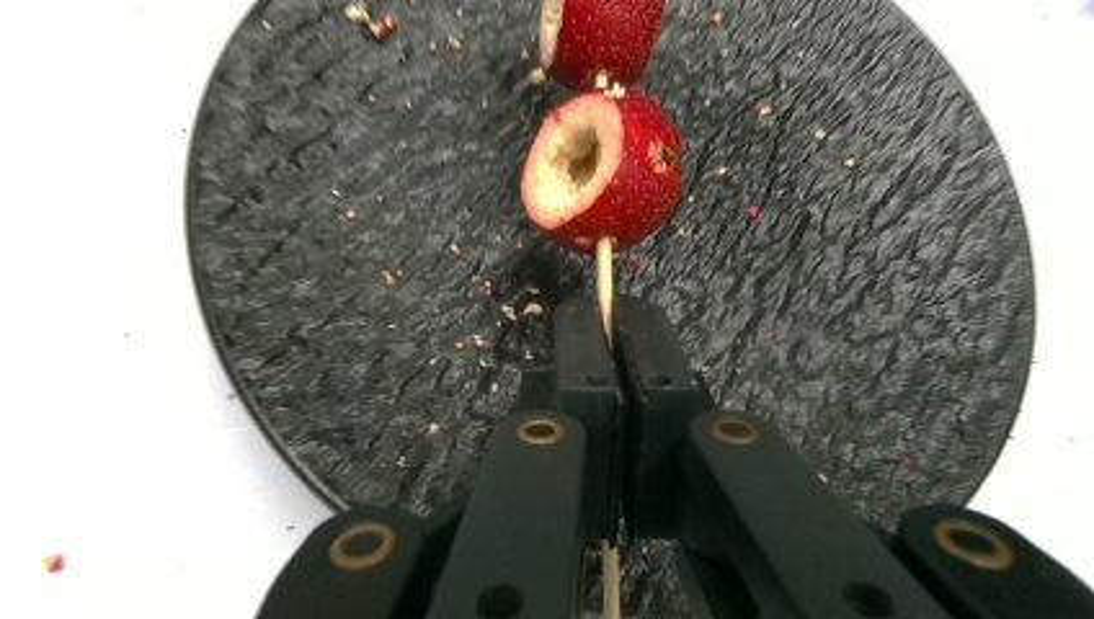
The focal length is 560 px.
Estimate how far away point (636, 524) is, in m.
0.08
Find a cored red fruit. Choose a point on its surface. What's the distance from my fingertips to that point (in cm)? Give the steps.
Where the fingertips would meet: pixel (595, 347), depth: about 11.4 cm
Cored red fruit: pixel (625, 205), depth: about 8.8 cm
Forward = object depth - fingertip depth = 8.8 - 11.4 = -2.6 cm
Right of the fingertips: about 0.3 cm
Down from the fingertips: about -2.4 cm
Total distance = sqrt(forward^2 + right^2 + down^2) = sqrt((-2.6)^2 + 0.3^2 + (-2.4)^2) = 3.6 cm
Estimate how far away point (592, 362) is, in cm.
8.5
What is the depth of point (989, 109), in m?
0.20
